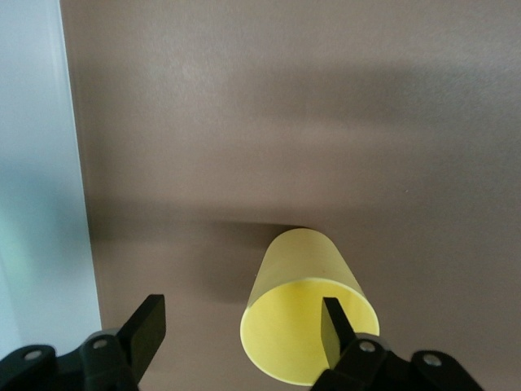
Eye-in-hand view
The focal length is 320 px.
end effector lateral offset to the cup located at x=301, y=325: 3.8 centimeters to the right
forward reach from the jaw tips to the cup located at x=301, y=325: 6.0 centimeters
